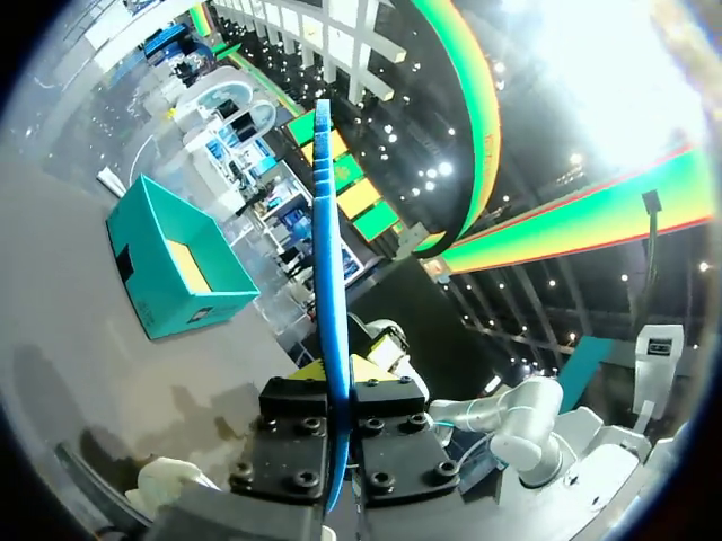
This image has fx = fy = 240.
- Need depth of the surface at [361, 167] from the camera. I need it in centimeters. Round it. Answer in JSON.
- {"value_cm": 750}
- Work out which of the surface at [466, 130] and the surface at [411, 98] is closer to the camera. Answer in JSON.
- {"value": "surface at [466, 130]"}
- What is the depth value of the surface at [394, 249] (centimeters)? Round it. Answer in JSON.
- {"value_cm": 749}
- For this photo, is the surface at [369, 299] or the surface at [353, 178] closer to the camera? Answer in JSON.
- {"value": "surface at [369, 299]"}
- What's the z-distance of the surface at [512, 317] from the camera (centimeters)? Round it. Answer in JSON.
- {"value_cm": 585}
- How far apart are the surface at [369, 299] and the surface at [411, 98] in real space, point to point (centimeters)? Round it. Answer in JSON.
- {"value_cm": 497}
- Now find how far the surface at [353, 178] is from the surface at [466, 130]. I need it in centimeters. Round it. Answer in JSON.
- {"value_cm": 420}
